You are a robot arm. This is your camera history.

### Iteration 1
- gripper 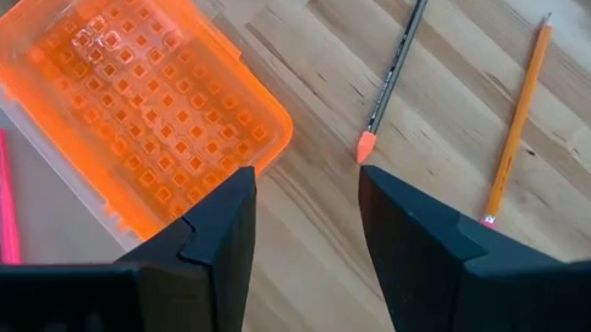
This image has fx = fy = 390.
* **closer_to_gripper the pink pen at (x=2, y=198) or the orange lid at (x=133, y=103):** the orange lid

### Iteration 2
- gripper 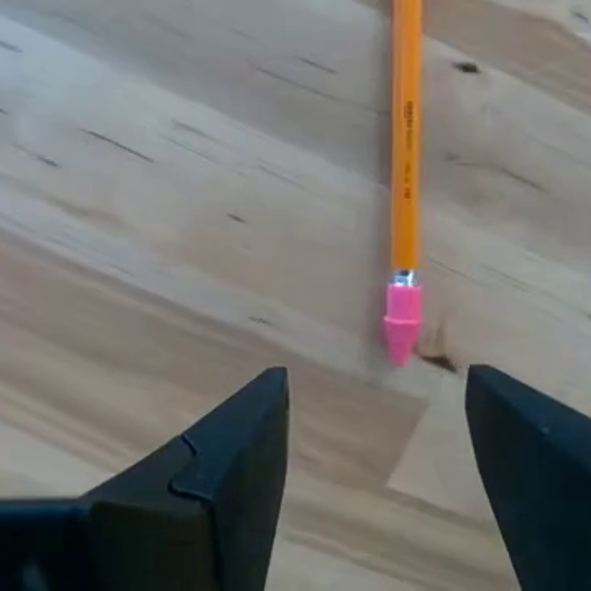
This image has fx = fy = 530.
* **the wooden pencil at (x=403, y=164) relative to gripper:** right: 1.0 centimeters, up: 3.7 centimeters, forward: 6.6 centimeters

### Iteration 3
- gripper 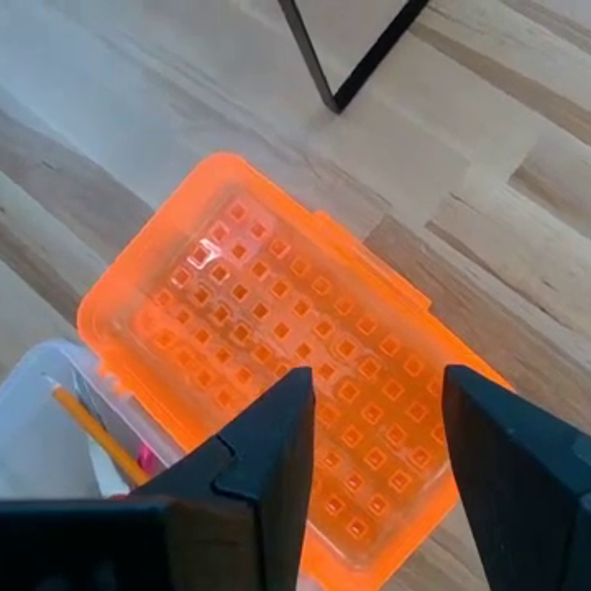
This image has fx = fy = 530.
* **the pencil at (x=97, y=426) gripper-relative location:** left: 14.3 centimeters, down: 11.5 centimeters, forward: 15.6 centimeters
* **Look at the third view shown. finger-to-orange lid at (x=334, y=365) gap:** 18.7 centimeters
